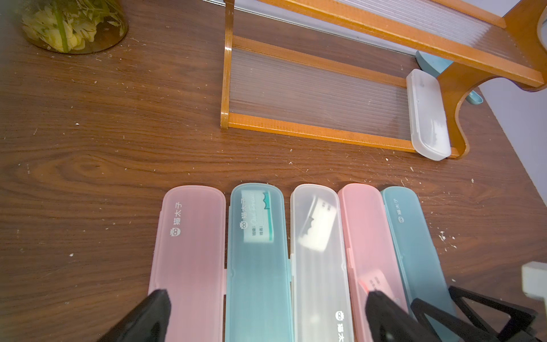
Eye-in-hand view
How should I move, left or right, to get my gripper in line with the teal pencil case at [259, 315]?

left

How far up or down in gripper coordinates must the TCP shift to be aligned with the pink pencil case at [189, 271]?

down: 0.085 metres

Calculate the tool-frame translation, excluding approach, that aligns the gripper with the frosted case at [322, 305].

right: 0.058 metres, down: 0.138 metres

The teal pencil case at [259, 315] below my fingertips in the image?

yes

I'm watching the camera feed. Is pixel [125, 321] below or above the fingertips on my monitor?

below

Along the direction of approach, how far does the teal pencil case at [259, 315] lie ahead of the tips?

approximately 0.066 metres

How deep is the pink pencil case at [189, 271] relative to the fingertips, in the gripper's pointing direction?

approximately 0.086 metres

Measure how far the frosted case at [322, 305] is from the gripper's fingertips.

approximately 0.172 metres

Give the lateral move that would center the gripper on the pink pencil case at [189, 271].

left: 0.093 metres

